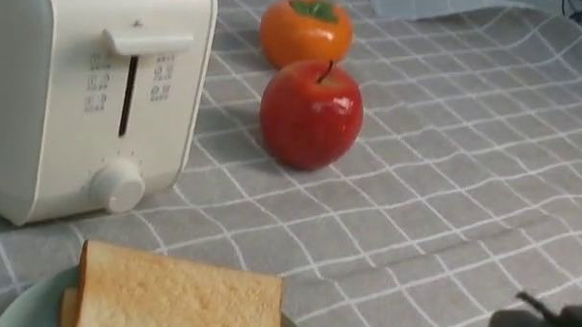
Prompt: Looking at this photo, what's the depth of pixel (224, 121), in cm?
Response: Around 66.2cm.

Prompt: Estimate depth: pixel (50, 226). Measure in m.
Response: About 0.503m from the camera.

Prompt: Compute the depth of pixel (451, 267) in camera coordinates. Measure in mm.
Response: Somewhere near 601mm.

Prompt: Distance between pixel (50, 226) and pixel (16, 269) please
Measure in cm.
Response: 4.3cm or so.

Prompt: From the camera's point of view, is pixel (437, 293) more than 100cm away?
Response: no

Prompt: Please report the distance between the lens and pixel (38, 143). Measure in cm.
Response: Around 45.4cm.

